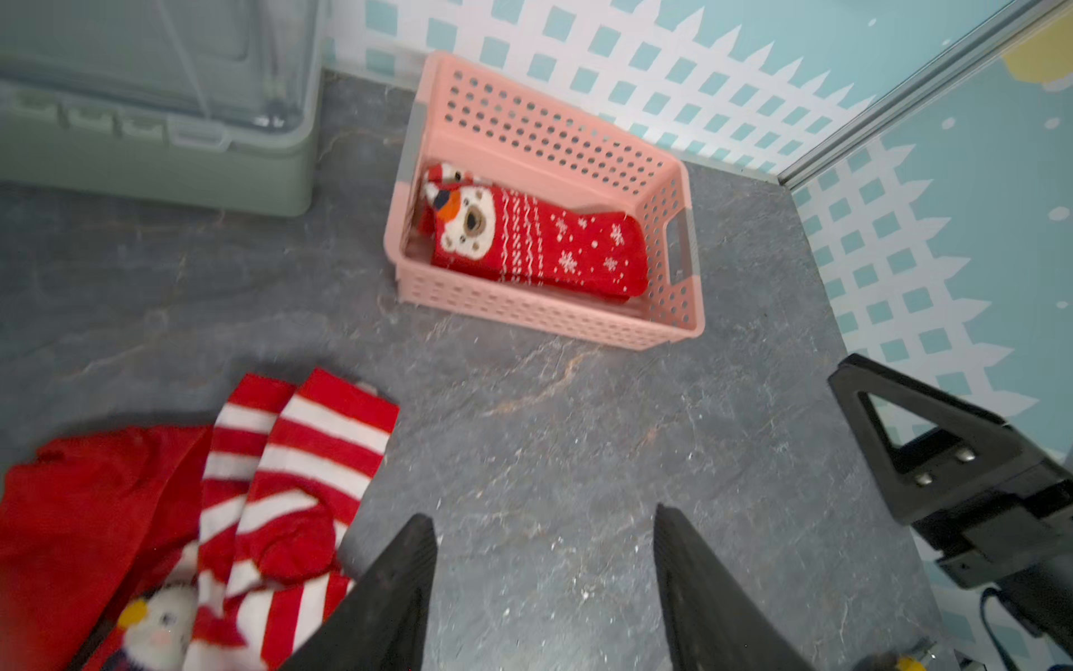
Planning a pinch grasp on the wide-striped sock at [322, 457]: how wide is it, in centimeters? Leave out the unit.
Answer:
7.1
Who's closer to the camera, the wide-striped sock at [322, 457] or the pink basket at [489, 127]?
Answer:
wide-striped sock
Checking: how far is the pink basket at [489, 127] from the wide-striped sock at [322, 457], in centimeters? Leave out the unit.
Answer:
33.1
